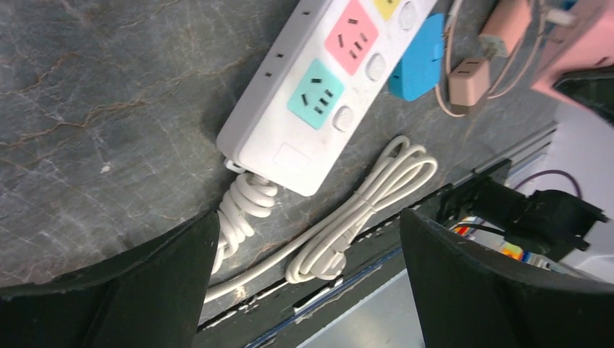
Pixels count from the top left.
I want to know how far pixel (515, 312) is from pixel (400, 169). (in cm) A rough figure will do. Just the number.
24
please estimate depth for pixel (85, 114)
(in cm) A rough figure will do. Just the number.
15
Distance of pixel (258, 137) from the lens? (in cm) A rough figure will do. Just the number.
18
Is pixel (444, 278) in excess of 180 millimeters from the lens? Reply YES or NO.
NO
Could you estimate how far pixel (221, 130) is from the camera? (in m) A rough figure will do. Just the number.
0.19
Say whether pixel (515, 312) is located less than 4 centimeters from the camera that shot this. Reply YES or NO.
NO
